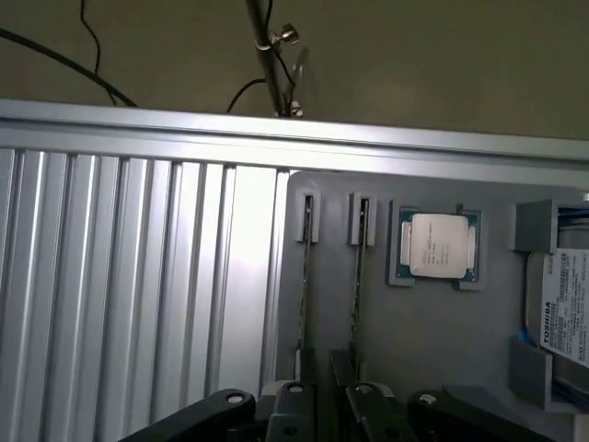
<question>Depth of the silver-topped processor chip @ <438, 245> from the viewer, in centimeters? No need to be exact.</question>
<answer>about 23 cm</answer>
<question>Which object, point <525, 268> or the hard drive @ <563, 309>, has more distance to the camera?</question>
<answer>point <525, 268></answer>
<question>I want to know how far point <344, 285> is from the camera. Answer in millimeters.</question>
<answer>about 246 mm</answer>
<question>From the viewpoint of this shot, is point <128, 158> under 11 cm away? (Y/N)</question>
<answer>N</answer>
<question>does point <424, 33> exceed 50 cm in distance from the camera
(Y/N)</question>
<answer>Y</answer>
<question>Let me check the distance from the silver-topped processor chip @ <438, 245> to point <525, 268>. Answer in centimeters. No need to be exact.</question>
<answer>about 7 cm</answer>
